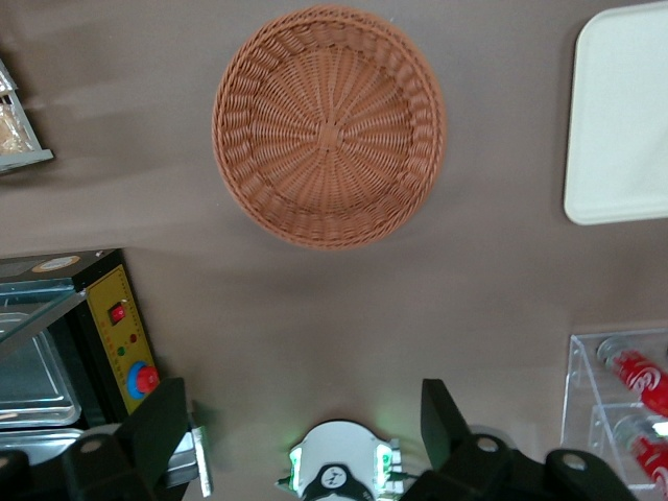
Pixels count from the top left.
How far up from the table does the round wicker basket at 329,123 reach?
roughly 0.057 m

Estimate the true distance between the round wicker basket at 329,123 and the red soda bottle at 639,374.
roughly 0.538 m

